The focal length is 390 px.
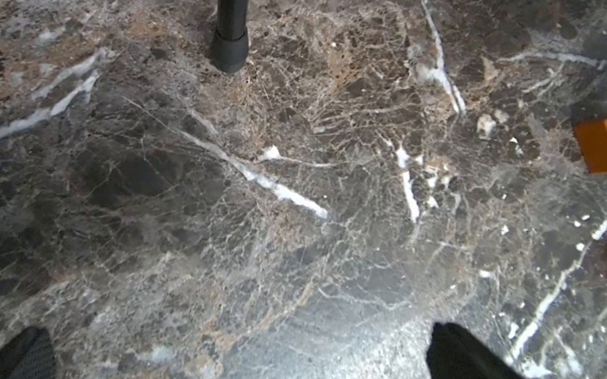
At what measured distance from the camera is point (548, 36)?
0.973ft

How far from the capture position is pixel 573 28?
30.9 cm

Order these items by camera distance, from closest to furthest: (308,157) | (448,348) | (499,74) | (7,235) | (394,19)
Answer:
(448,348) < (7,235) < (308,157) < (394,19) < (499,74)

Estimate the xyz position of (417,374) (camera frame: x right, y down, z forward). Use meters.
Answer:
(0.055, 0.085, 0.229)

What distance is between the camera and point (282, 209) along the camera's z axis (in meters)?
0.20

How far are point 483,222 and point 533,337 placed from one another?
0.214 ft

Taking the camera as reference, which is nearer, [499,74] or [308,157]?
[308,157]

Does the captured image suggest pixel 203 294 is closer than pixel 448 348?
No

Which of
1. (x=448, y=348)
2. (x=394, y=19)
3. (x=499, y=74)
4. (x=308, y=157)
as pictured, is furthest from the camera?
(x=499, y=74)

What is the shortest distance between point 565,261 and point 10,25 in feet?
1.10

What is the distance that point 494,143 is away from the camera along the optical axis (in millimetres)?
266

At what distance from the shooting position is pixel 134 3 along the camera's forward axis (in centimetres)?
17.3

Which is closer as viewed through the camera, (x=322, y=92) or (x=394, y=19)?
(x=322, y=92)

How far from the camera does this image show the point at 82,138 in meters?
0.16

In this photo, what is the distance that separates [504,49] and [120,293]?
0.895ft

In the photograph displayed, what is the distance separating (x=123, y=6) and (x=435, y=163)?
0.19 metres

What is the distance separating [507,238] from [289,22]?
17.6 cm

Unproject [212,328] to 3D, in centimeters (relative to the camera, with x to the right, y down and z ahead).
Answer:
(-4.3, 5.8, 18.4)

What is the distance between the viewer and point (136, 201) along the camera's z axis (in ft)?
0.56

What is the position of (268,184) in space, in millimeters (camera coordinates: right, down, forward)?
(-19, -3, 199)

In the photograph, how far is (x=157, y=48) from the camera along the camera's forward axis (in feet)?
0.58

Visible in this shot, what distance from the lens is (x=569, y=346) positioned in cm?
27.6

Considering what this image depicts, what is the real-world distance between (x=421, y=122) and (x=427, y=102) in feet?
0.04
